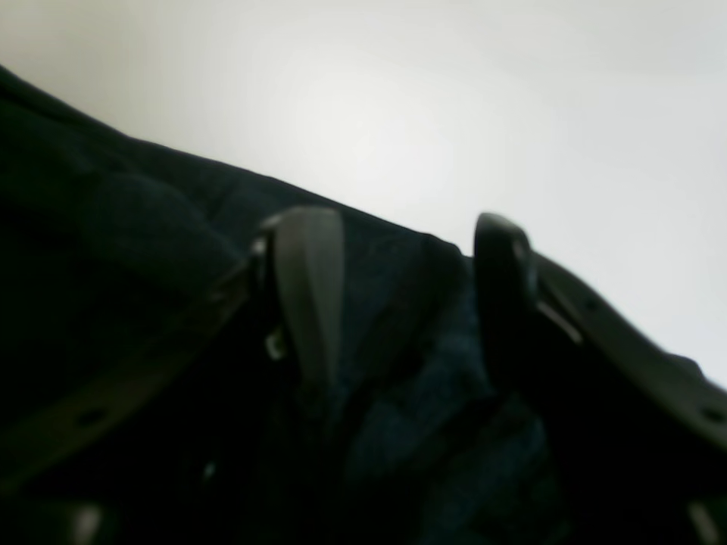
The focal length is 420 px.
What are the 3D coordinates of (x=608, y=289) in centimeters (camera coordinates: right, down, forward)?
(11.0, 0.8, 17.5)

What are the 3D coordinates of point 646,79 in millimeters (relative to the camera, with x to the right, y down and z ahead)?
(151, -103, 206)

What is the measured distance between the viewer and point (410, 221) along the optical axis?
0.20 meters

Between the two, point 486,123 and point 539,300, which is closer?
point 539,300

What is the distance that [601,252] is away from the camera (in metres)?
0.18

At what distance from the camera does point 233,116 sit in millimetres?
223

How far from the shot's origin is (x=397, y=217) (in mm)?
196

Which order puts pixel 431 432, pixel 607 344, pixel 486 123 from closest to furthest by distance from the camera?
1. pixel 607 344
2. pixel 431 432
3. pixel 486 123

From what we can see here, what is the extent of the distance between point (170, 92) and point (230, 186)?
0.310 feet

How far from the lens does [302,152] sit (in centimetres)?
21.2

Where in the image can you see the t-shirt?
(110, 266)

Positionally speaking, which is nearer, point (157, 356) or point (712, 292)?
point (157, 356)

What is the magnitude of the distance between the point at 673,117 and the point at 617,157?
0.133ft

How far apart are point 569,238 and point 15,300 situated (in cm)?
22.6

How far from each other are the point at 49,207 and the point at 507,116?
20.5 centimetres

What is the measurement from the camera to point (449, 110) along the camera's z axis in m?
0.21

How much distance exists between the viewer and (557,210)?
0.619 ft

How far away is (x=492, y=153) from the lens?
0.659 feet
